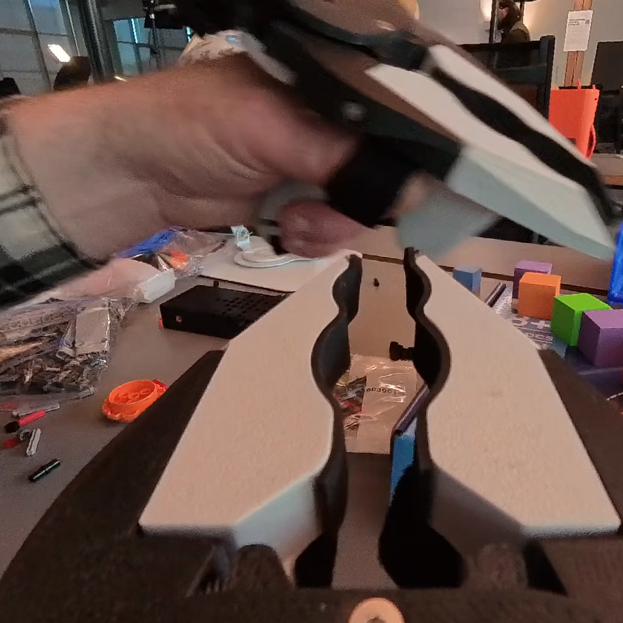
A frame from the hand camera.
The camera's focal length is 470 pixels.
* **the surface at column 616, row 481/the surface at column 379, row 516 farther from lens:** surface at column 379, row 516
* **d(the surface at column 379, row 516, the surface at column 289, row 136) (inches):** 7.6
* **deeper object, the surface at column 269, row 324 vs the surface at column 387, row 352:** surface at column 387, row 352
